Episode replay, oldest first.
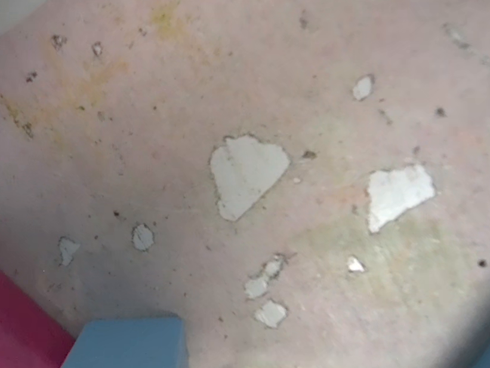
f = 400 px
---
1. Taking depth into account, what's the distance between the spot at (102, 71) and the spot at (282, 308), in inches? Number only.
2.9
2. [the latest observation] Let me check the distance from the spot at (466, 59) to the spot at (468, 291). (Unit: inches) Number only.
2.0
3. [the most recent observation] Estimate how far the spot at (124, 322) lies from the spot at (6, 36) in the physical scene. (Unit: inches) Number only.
3.1
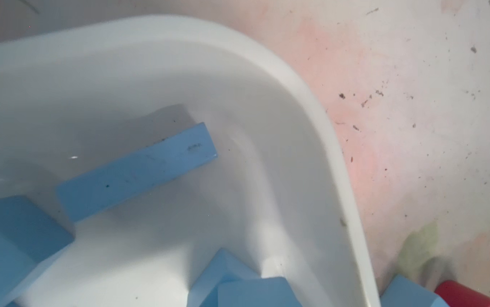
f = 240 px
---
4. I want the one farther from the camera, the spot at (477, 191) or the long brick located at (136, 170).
spot at (477, 191)
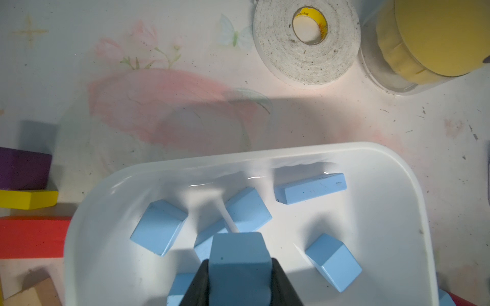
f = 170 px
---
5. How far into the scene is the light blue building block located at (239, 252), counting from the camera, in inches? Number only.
3.3
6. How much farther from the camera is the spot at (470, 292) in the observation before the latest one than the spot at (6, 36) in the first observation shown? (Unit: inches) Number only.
2.1
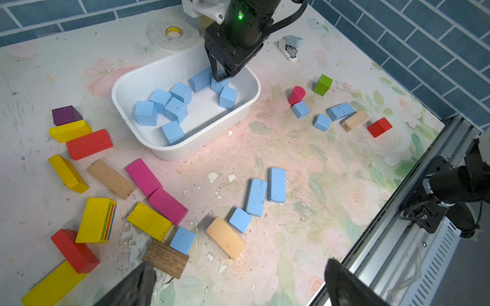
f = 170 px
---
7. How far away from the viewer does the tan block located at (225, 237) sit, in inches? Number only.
9.9
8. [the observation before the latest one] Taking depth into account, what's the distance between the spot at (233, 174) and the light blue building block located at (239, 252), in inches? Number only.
3.7
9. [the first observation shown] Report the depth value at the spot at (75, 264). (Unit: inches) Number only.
4.1
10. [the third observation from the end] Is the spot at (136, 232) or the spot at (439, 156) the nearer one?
spot at (136, 232)
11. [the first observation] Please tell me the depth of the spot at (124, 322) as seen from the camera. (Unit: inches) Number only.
4.3
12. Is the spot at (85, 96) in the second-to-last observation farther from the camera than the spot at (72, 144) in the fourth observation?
No.
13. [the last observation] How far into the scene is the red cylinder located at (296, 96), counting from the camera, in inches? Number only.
16.0
